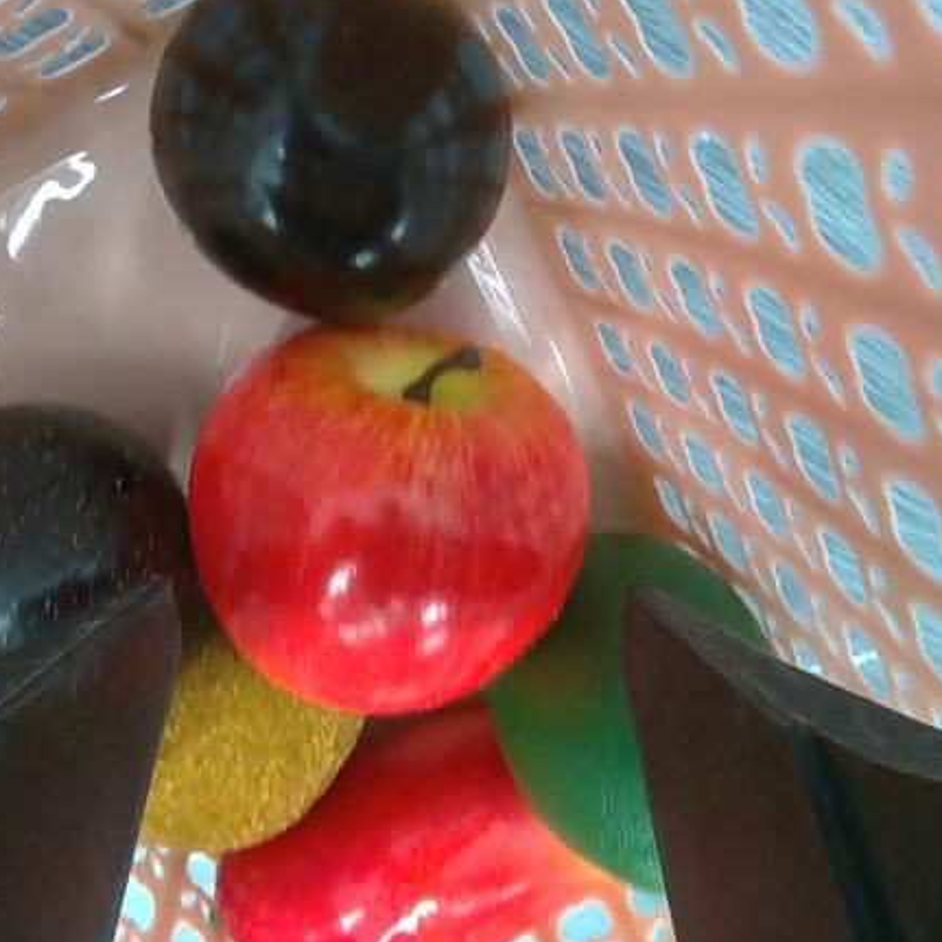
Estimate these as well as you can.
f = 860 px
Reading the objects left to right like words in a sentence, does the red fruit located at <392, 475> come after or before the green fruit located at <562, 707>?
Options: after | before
before

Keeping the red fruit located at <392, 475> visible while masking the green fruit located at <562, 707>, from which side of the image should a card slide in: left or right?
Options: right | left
right

